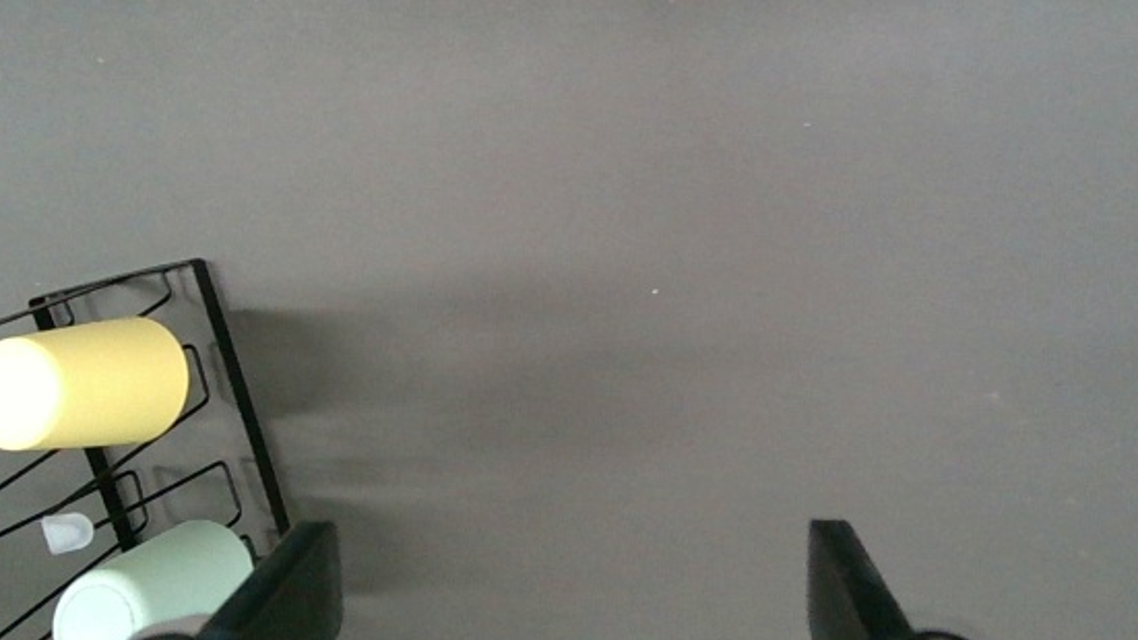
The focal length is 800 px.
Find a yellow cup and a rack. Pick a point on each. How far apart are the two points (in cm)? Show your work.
Yellow cup: at (93, 382), depth ≈ 41.9 cm
Rack: at (207, 469), depth ≈ 55.6 cm
Offset in the image plane ≈ 8.1 cm
Depth offset = 55.6 - 41.9 = 13.7 cm
Distance = √(offset in the image plane² + depth offset²) = √(8.1² + 13.7²) = 15.9 cm
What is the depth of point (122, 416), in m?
0.435
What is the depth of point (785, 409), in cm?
51.0
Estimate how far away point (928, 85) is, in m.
0.454
